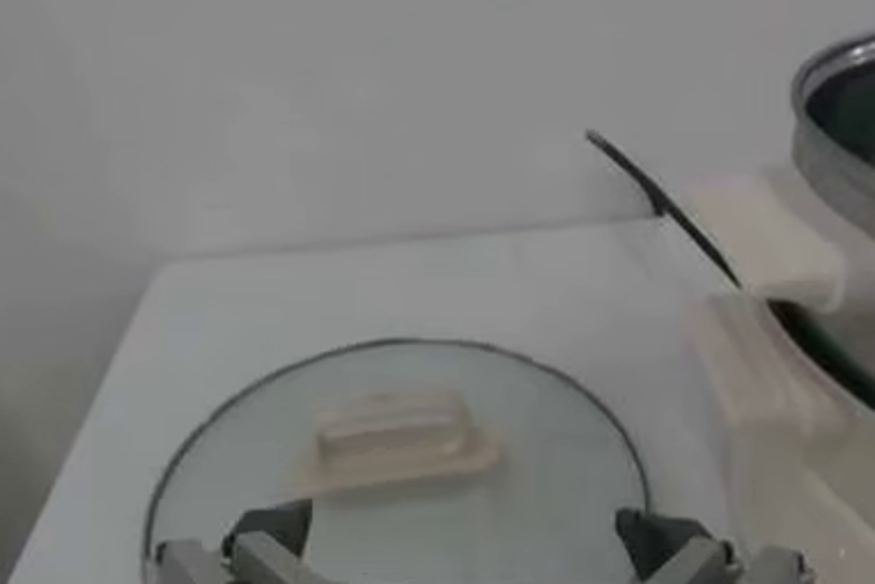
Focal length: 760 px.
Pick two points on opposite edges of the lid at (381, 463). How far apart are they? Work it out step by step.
True size ≈ 27.9 cm
Opposite edges: (171, 463), (639, 463)
Apparent size = 639 - 171 = 468 px
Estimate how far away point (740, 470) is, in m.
0.38
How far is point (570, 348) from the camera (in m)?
0.53
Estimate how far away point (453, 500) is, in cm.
41.8
